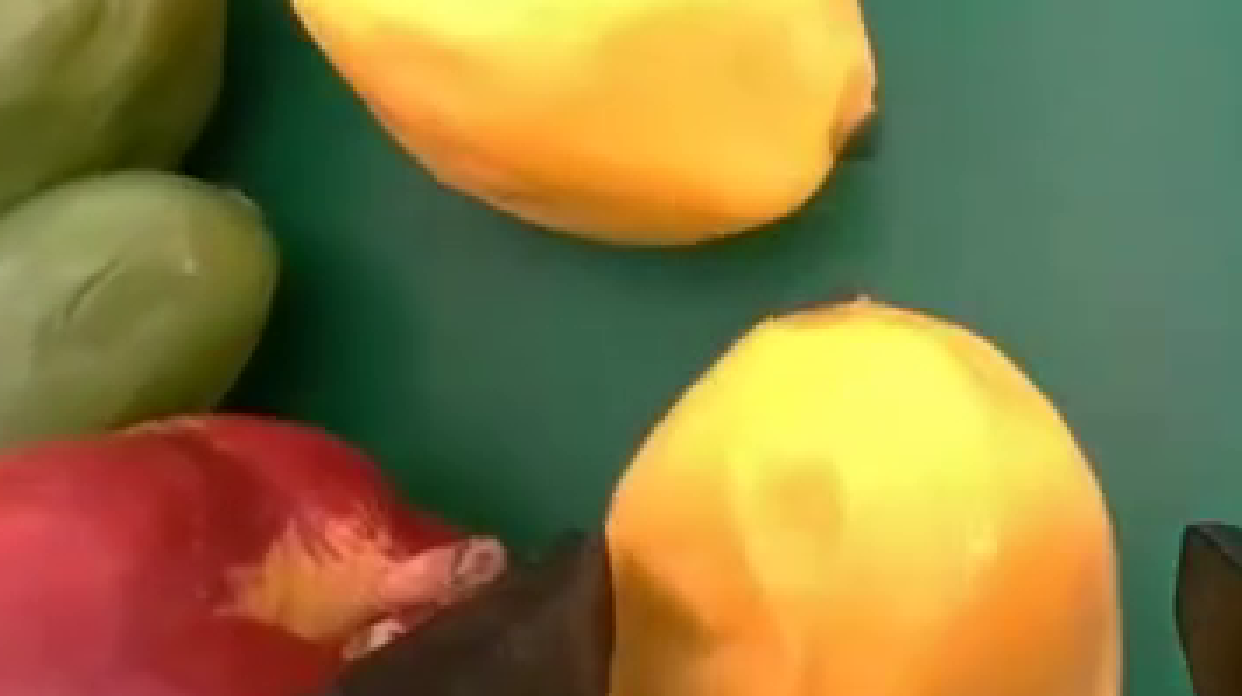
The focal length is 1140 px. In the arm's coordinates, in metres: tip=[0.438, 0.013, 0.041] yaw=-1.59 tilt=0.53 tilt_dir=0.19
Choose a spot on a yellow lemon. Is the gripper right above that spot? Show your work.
Yellow lemon: at (865, 638)
Spot straight below the gripper: (877, 592)
Offset right in the picture: about -0.001 m
Offset up in the picture: about -0.004 m
Picture right, in the arm's axes = (cos(yaw), sin(yaw)) = (cos(-1.59), sin(-1.59)) = (-0.019, -1.000)
Picture up, in the arm's axes = (-sin(yaw), cos(yaw)) = (1.000, -0.019)
Move = offset right * picture right + offset up * picture up = -0.001 * (-0.019, -1.000) + (-0.004) * (1.000, -0.019) = (-0.004, 0.001) m
Goal = tip + move = (0.438, 0.013) + (-0.004, 0.001) = (0.434, 0.014) m
Distance to move = sqrt((-0.004)^2 + 0.001^2) = 0.004 m
Lined up (within 0.02 m)? 0.004 < 0.02, so yes
